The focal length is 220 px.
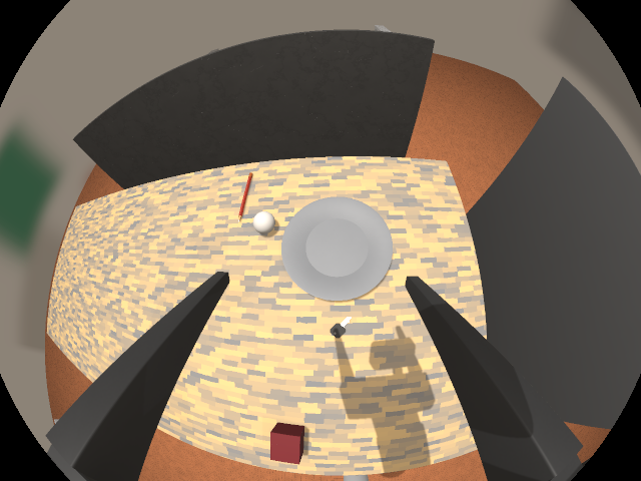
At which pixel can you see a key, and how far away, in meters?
[340,328], 0.330 meters

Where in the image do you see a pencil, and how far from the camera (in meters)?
(244,195), 0.446 meters

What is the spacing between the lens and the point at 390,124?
674 millimetres

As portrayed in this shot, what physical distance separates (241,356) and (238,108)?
2.400ft

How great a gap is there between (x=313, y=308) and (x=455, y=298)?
25.7 centimetres

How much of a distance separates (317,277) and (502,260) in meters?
0.569

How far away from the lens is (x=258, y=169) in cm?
48.5

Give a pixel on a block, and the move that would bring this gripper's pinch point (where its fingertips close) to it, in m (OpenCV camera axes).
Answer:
(286, 443), offset (-0.049, 0.287, 0.119)

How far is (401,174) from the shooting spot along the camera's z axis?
0.447m

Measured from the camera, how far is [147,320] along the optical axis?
1.162 ft

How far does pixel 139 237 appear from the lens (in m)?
0.444

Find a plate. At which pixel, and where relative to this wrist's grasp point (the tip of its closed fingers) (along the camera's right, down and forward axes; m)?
(337, 249), offset (0.031, -0.004, 0.283)

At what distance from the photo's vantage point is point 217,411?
278 millimetres

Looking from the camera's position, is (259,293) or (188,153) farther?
(188,153)

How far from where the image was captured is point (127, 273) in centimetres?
40.6

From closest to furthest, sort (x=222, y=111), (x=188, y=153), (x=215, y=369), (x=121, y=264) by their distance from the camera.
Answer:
(x=215, y=369) → (x=121, y=264) → (x=222, y=111) → (x=188, y=153)

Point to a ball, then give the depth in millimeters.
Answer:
(263, 222), 378 millimeters

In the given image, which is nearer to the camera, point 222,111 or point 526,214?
point 526,214

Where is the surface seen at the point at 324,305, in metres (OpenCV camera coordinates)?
(0.006, 0.108, 0.351)

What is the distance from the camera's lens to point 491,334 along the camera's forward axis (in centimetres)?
50.0

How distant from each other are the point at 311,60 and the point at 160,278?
691mm

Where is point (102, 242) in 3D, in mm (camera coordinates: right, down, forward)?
(-731, 5, 460)
